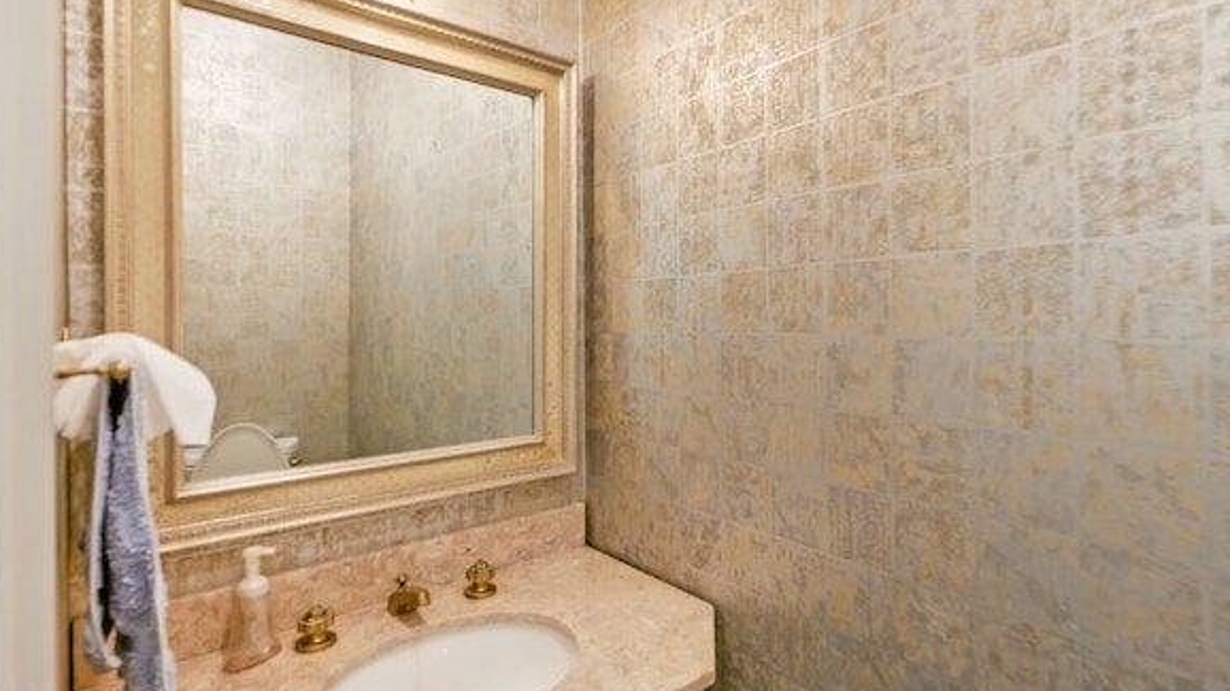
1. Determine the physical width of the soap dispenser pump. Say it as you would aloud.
Six centimetres.
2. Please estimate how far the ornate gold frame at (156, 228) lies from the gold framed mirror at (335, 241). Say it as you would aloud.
Twenty-five centimetres.
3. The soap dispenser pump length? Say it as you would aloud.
Eighteen centimetres.
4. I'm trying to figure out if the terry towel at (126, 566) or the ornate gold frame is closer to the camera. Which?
The terry towel.
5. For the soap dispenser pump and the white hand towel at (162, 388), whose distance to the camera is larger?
The soap dispenser pump.
